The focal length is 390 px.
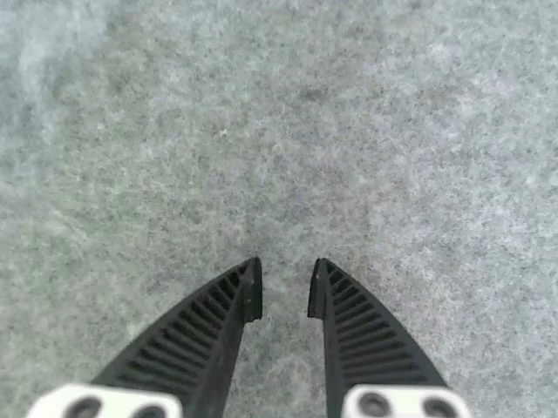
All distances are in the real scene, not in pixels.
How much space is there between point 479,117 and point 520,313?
0.251ft

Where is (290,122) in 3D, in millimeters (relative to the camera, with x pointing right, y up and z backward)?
(1, 31, -141)

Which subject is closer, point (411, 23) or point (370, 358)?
point (370, 358)

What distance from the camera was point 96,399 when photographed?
70mm

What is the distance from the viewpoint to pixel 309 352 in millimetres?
136

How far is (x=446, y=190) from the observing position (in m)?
0.149

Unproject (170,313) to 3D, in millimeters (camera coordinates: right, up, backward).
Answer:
(-29, -26, -98)

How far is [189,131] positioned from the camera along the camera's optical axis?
13.5 centimetres

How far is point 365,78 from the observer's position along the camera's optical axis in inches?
5.81

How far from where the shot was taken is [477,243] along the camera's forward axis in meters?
0.149

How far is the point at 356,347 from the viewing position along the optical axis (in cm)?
9.1

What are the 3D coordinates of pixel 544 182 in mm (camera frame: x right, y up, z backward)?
(101, 11, -156)

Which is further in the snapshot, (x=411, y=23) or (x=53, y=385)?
(x=411, y=23)

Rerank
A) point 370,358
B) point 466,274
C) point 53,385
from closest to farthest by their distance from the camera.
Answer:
point 370,358
point 53,385
point 466,274

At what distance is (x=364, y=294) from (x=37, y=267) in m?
0.102

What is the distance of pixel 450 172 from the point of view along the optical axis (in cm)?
15.0

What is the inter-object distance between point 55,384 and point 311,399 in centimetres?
8.2

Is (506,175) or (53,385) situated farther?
(506,175)

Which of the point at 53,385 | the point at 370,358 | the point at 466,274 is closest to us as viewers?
the point at 370,358

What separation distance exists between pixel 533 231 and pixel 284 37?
12.0 cm

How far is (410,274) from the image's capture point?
0.144 metres

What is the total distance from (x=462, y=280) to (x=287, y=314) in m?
0.067

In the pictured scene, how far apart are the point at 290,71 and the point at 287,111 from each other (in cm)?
1.5
